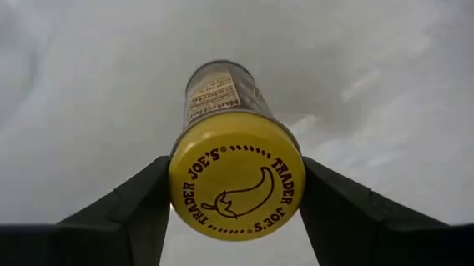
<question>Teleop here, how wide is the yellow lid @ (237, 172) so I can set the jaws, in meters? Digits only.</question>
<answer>0.045</answer>
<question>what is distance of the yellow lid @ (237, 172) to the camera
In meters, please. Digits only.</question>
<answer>0.091</answer>
